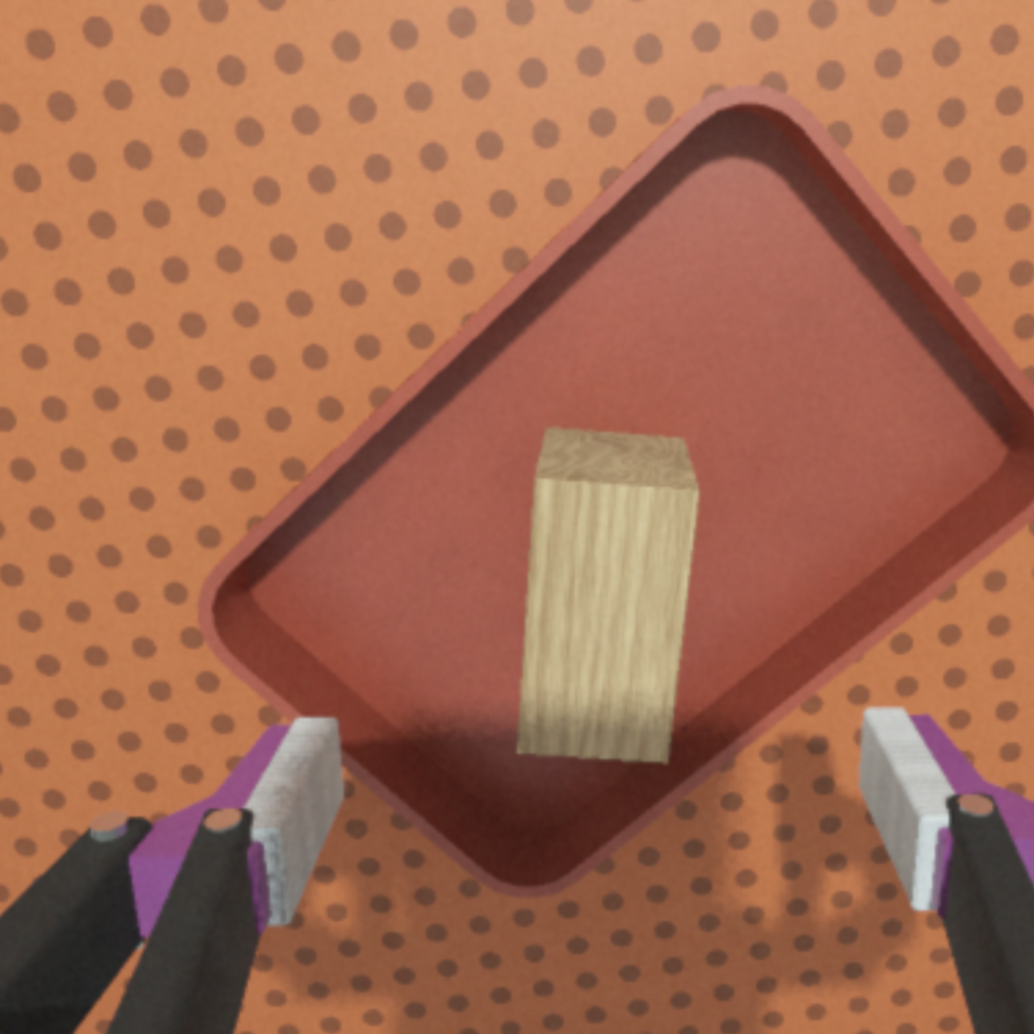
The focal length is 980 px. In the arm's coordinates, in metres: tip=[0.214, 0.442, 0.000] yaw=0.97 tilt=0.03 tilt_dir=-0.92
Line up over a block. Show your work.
Block: at (606, 595)
Going straight down, the gripper lands at: (603, 632)
Gap right in the picture ≈ 0.001 m
Gap up in the picture ≈ 0.008 m
Picture right, in the arm's axes = (cos(yaw), sin(yaw)) = (cos(0.97), sin(0.97)) = (0.565, 0.825)
Picture up, in the arm's axes = (-sin(yaw), cos(yaw)) = (-0.825, 0.565)
Move = gap right × picture right + gap up × picture up = 0.001 × (0.565, 0.825) + 0.008 × (-0.825, 0.565) = (-0.006, 0.005) m
New position = tip + move = (0.214, 0.442) + (-0.006, 0.005) = (0.208, 0.447) m
Length of the move = √((-0.006)² + 0.005²) = 0.008 m
Lined up already (within 0.02 m)? 0.008 < 0.02, so yes
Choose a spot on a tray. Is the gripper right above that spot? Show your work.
Tray: at (779, 419)
Going straight down, the gripper lands at: (603, 632)
Gap right in the picture ≈ 0.043 m
Gap up in the picture ≈ 0.035 m
Picture right, in the arm's axes = (cos(yaw), sin(yaw)) = (cos(0.97), sin(0.97)) = (0.565, 0.825)
Picture up, in the arm's axes = (-sin(yaw), cos(yaw)) = (-0.825, 0.565)
Move = gap right × picture right + gap up × picture up = 0.043 × (0.565, 0.825) + 0.035 × (-0.825, 0.565) = (-0.005, 0.055) m
New position = tip + move = (0.214, 0.442) + (-0.005, 0.055) = (0.209, 0.497) m
Length of the move = √((-0.005)² + 0.055²) = 0.055 m
Lined up (within 0.02 m)? 0.055 ≥ 0.02, so no
